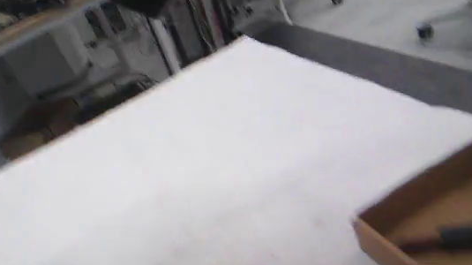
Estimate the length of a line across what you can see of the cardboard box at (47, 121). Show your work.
Real size ≈ 42.3 cm
Edges: (0, 147), (77, 105)
Size in pixels = √((77 − 0)² + (147 − 105)²) = 88 px
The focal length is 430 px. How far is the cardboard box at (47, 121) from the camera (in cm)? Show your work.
Distance from the camera = focal length × real size / size in pixels = 430 × 42.3 / 88 = 206.7 cm
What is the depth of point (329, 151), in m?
0.47
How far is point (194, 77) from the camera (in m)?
0.73
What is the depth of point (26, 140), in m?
2.04
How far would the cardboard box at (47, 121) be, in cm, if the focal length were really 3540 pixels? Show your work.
Distance from the camera = focal length × real size / size in pixels = 3540 × 42.3 / 88 = 1701.6 cm
